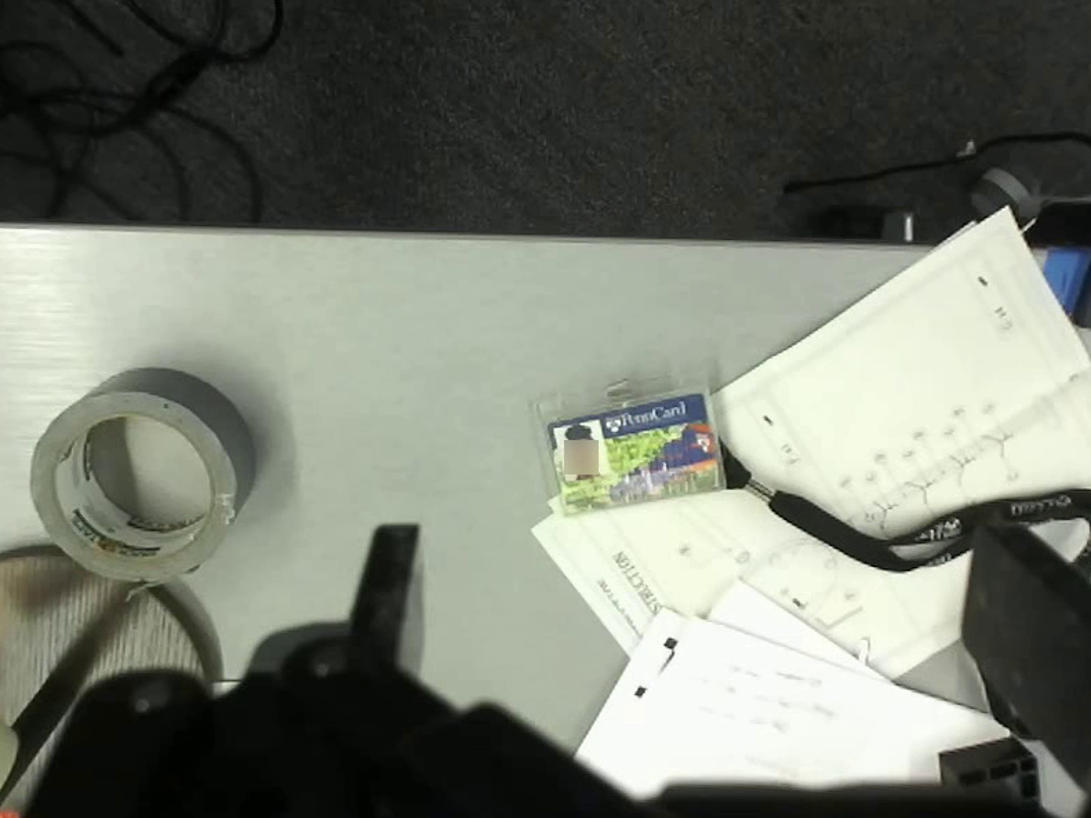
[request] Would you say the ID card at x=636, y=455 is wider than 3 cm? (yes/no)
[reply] yes
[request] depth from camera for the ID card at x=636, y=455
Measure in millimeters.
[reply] 549 mm from the camera.
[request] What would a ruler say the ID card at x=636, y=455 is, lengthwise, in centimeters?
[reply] My estimate is 8.8 cm.
